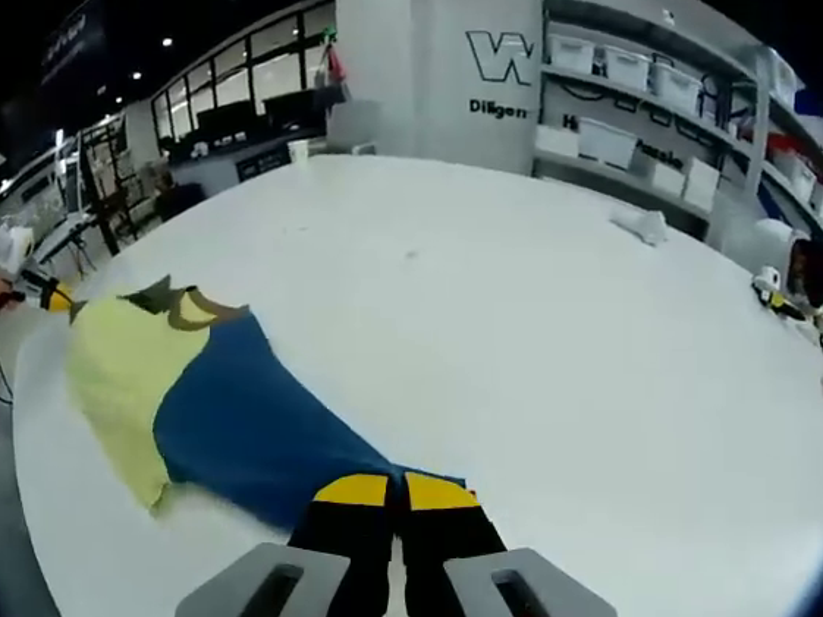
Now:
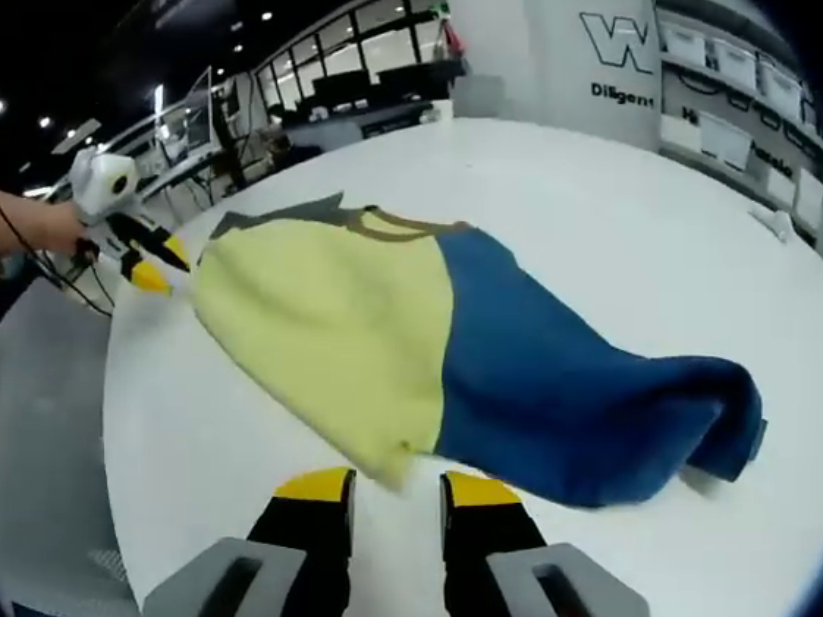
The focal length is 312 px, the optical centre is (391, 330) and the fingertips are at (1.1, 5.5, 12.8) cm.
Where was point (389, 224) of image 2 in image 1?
[197, 309]
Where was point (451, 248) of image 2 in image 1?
[214, 339]
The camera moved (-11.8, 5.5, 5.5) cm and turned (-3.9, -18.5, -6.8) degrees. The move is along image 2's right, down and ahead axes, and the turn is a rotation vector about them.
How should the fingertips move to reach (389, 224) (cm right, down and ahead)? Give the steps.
Match in image 1: (197, 309)
Lens distortion: too large to triangulate
Depth ≈ 31.7 cm
Right of the camera ≈ -0.2 cm
Down from the camera ≈ -11.2 cm
Offset = (right, down, depth) − fingertips = (-0.2, -11.2, 31.7) − (1.1, 5.5, 12.8) = (-1.3, -16.7, 18.9) cm
Would the fingertips close on that exact spot? no
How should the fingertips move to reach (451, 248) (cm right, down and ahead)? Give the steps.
Match in image 1: (214, 339)
Lens distortion: too large to triangulate
Depth ≈ 24.9 cm
Right of the camera ≈ 5.0 cm
Down from the camera ≈ -6.8 cm
Offset = (right, down, depth) − fingertips = (5.0, -6.8, 24.9) − (1.1, 5.5, 12.8) = (3.9, -12.3, 12.1) cm
Would the fingertips close on that exact spot? no
